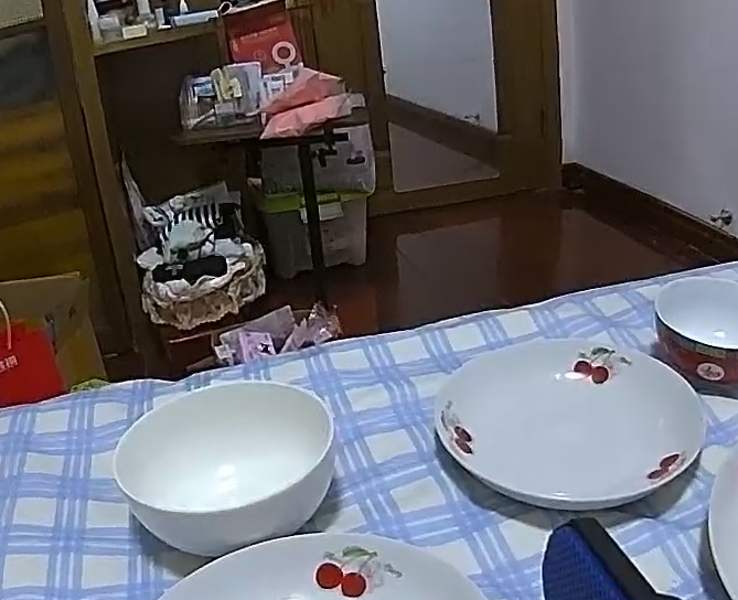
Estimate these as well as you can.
real distance the point at (x=204, y=114) to the point at (x=250, y=528) (centimetres): 120.8
point-to-point distance the point at (x=501, y=347)–the point at (x=459, y=50) (centimetres): 186.5
depth at the point at (x=459, y=50) (centimetres): 216.0
shallower of the point at (x=501, y=347) and the point at (x=135, y=254): point at (x=501, y=347)
the point at (x=204, y=114) z-depth (centimetres): 139.9
the point at (x=339, y=509) distance to camera (centimetres): 40.7
